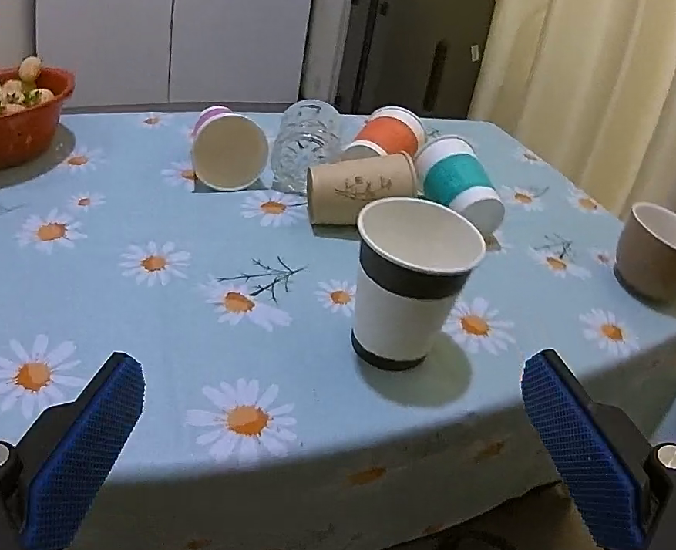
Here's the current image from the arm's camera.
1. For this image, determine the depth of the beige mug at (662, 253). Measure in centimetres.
37.0 centimetres
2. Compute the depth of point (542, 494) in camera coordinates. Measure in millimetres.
674 millimetres
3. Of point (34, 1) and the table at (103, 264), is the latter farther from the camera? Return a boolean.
False
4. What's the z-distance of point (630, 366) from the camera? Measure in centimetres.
34.8 centimetres
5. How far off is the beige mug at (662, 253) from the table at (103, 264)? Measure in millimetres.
483 millimetres
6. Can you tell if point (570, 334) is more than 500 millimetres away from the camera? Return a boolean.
False
